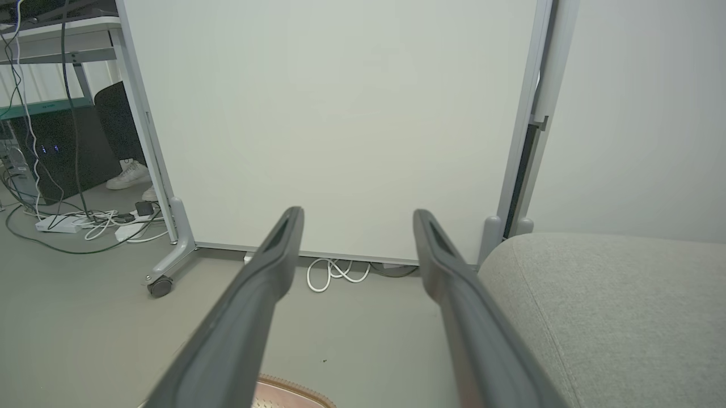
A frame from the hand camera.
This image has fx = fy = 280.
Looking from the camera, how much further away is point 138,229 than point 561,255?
With point 561,255 set to zero depth, point 138,229 sits at 0.772 m.
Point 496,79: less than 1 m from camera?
Yes.
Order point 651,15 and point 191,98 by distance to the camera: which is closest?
For point 651,15 versus point 191,98, closer to the camera is point 651,15.
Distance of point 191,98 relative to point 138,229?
The 3D distance between point 138,229 and point 191,98 comes to 0.765 m.
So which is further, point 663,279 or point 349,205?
Out of point 663,279 and point 349,205, the one further from the camera is point 349,205.
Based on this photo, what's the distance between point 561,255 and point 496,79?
The straight-line distance between point 561,255 and point 496,79 is 0.409 m.
